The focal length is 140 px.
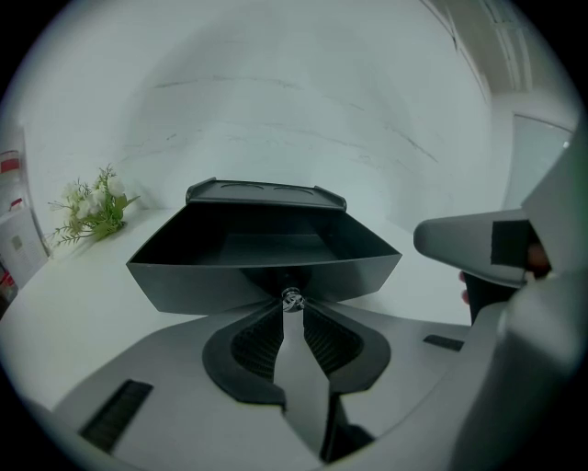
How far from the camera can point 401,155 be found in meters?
0.355

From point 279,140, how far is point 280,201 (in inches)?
7.12

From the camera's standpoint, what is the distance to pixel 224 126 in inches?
9.07

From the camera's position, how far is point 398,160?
14.27 inches

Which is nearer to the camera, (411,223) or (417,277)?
(417,277)

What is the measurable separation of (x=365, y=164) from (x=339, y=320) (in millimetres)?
413

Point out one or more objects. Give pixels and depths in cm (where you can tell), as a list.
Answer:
- black box [266, 192]: 22.1 cm
- white table [83, 322]
- small green plant [92, 207]

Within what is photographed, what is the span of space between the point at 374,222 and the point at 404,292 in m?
0.310

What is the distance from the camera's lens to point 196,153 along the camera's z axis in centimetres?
23.9

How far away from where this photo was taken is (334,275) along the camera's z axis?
115mm

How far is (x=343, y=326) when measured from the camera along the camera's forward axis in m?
0.060

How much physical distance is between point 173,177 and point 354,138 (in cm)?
45.4

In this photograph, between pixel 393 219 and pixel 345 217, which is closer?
pixel 345 217

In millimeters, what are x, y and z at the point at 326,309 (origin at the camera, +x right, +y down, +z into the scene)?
(20, 47, 79)

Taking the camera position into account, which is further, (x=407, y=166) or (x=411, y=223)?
(x=411, y=223)

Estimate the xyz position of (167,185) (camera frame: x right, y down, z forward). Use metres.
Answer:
(-0.296, -0.114, 0.249)

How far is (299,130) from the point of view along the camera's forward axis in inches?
10.67

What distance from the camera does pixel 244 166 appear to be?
0.924 ft
